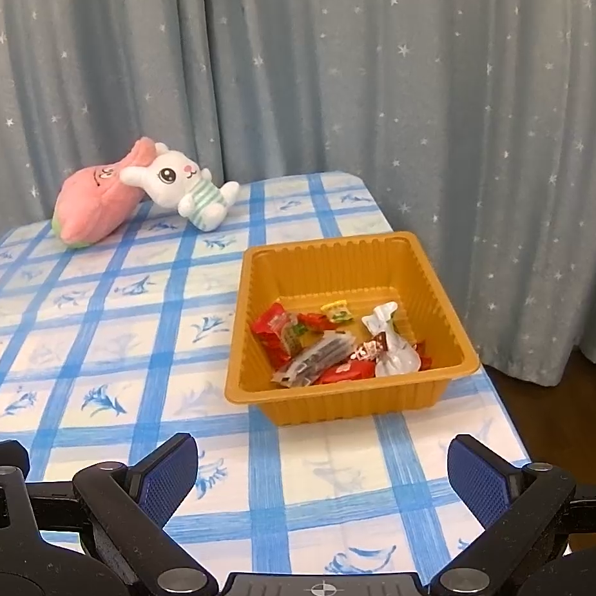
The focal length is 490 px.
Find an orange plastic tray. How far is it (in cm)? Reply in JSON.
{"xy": [368, 271], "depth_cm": 60.4}
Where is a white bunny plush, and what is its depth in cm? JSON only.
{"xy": [175, 183], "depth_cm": 72.6}
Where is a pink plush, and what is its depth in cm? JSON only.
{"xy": [93, 204], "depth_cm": 73.2}
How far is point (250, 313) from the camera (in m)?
0.50
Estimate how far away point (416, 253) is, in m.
0.56
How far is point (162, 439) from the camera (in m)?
0.44
